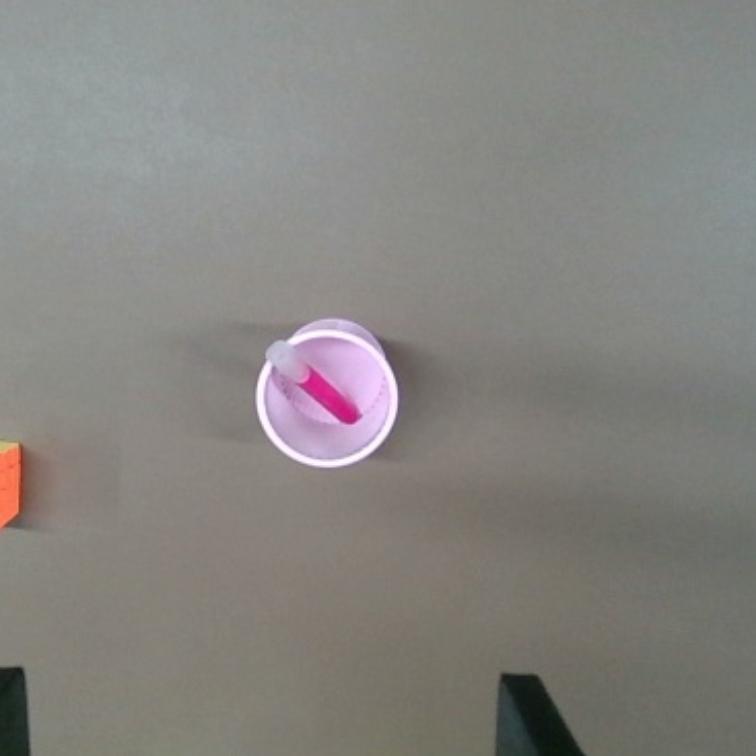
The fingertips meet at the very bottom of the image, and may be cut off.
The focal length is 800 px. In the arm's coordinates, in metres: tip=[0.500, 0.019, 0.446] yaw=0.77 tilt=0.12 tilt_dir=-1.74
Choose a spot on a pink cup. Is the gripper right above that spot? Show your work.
Pink cup: at (359, 452)
Spot straight below the gripper: (353, 412)
Error right in the image ~ 0.007 m
Error up in the image ~ -0.015 m
Image right, in the arm's axes = (cos(yaw), sin(yaw)) = (cos(0.77), sin(0.77)) = (0.718, 0.696)
Image up, in the arm's axes = (-sin(yaw), cos(yaw)) = (-0.696, 0.718)
Move = error right * image right + error up * image up = 0.007 * (0.718, 0.696) + (-0.015) * (-0.696, 0.718) = (0.015, -0.006) m
New position = tip + move = (0.500, 0.019) + (0.015, -0.006) = (0.515, 0.013) m
Length of the move = sqrt(0.015**2 + (-0.006)**2) = 0.016 m
Lined up (within 0.02 m)? 0.016 < 0.02, so yes
